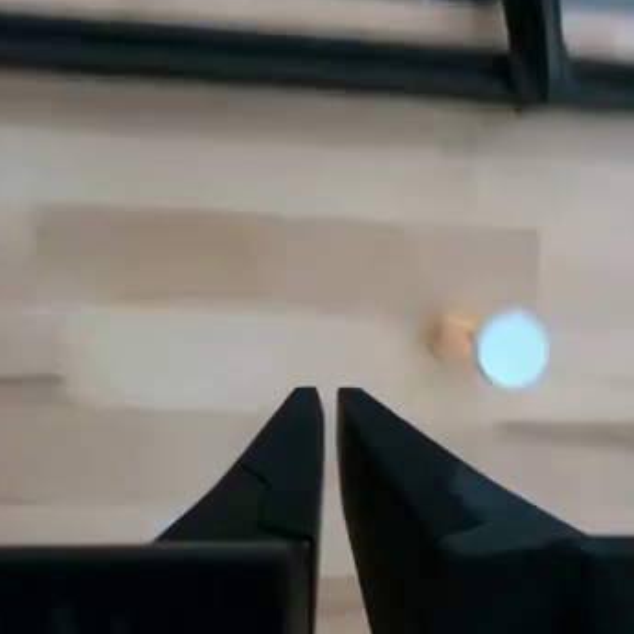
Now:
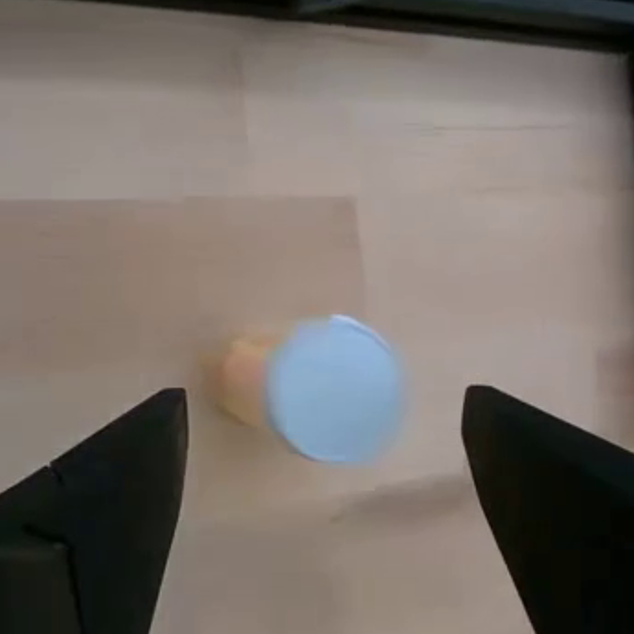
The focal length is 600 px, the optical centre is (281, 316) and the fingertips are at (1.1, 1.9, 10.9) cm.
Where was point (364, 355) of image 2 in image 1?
[527, 335]
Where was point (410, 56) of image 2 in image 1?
[604, 133]
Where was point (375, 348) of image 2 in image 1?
[536, 331]
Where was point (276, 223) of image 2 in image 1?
[483, 243]
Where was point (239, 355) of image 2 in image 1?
[448, 323]
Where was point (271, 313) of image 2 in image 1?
[472, 299]
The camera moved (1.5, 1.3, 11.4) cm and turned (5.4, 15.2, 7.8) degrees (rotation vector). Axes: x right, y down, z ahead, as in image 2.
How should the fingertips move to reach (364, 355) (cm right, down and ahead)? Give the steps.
Same point in image 1: (527, 335)
Lens distortion: small, but the parallax is too slight for a reliable depth
Estimated depth ≈ 11.6 cm
Right of the camera = (x - centre x) * depth / focal length = (364 - 281) * 11.6 / 600 = 1.6 cm
Down from the camera = (y - centre y) * depth / focal length = (355 - 316) * 11.6 / 600 = 0.8 cm
Offset = (right, down, depth) - fingertips = (1.6, 0.8, 11.6) - (1.1, 1.9, 10.9) = (0.5, -1.1, 0.7) cm
Between the fingers? maybe
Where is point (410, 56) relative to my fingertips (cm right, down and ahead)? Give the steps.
Same point in image 1: (604, 133)
Lens distortion: small
Without the rotation = (604, 133) rotated by (-5.4, -15.2, -7.8) degrees = (396, 180)
Parallax in y = 180 - 56 = 124 px
Pixels from centre = 180 - 316 = -136 px
Depth = (focal length * move down - pixels from centre * move ahead) / parallax = (600 * 1.3 - (-136) * 11.4) / 124 = (780 - (-1550.4)) / 124 = 2330.4 / 124 = 18.8 cm
Right of the camera = (x - centre x) * depth / focal length = (410 - 281) * 18.8 / 600 = 4.0 cm
Down from the camera = (y - centre y) * depth / focal length = (56 - 316) * 18.8 / 600 = -8.1 cm
Offset = (right, down, depth) - fingertips = (4.0, -8.1, 18.8) - (1.1, 1.9, 10.9) = (2.9, -10.0, 7.9) cm
Between the fingers? no
